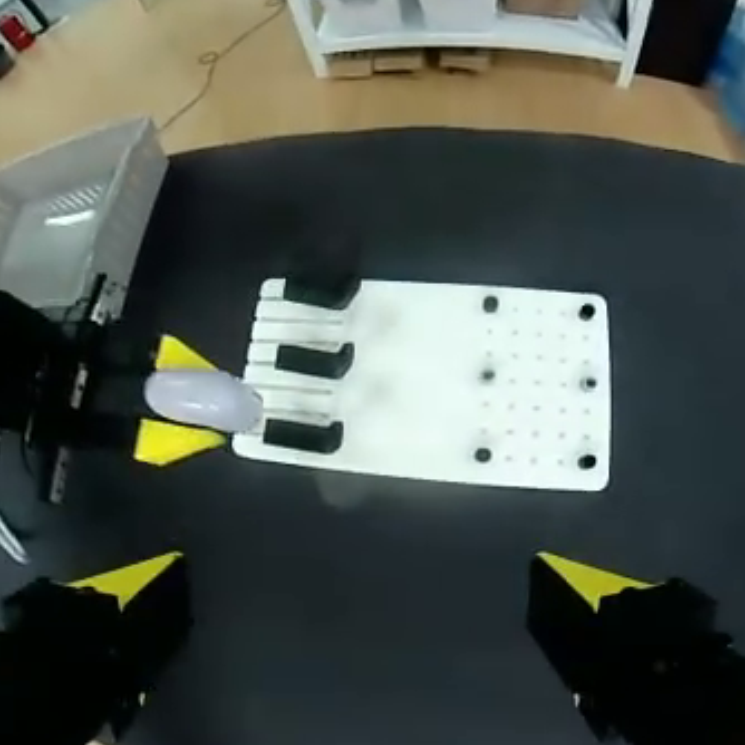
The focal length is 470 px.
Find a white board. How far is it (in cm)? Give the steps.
Pixel: (458, 391)
Endpoints: (419, 479), (431, 283)
Apparent span = sqrt((431 - 419)^2 + (479 - 283)^2) = 196 px
True span: about 15.8 cm
Distance from the camera = focal length * true span / apparent span = 470 * 15.8 / 196 = 37.9 cm
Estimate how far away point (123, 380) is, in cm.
22.3
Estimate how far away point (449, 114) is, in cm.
133.7
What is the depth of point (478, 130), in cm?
42.0
